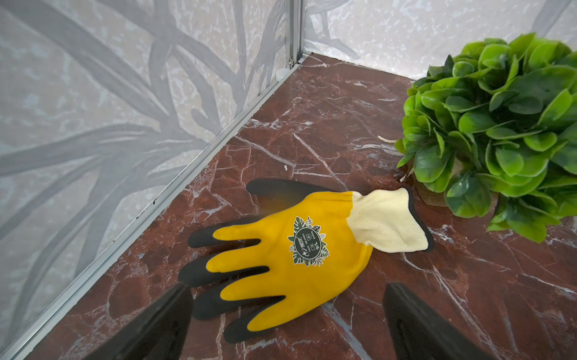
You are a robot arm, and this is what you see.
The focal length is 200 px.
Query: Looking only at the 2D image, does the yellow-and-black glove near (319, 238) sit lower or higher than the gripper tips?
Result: Higher.
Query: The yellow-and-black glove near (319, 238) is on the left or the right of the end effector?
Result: Right.
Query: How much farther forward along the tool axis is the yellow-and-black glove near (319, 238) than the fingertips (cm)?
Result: 9.3 centimetres.
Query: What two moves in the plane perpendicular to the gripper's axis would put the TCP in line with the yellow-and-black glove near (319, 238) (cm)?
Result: 3.2 centimetres to the right, then 5.2 centimetres down.
